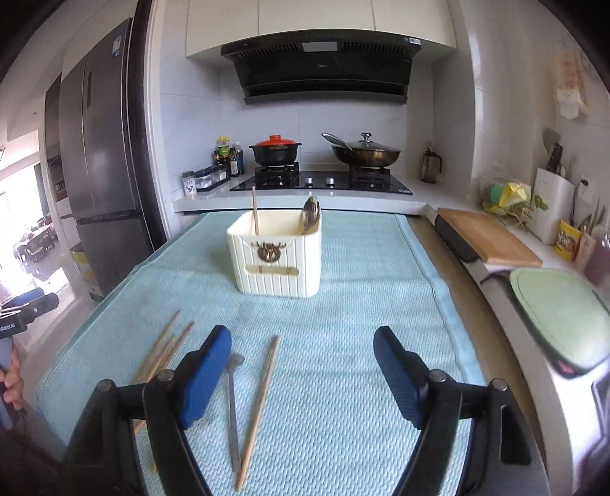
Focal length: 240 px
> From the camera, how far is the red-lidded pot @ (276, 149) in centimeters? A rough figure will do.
95 centimetres
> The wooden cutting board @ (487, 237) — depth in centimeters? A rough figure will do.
45 centimetres
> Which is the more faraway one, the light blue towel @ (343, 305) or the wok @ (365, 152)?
the wok
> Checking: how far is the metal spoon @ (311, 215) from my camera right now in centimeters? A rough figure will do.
45 centimetres
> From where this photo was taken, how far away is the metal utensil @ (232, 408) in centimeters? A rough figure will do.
24 centimetres
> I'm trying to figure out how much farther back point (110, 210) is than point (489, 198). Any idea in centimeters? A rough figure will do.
25 centimetres
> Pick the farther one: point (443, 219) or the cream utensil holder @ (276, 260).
point (443, 219)
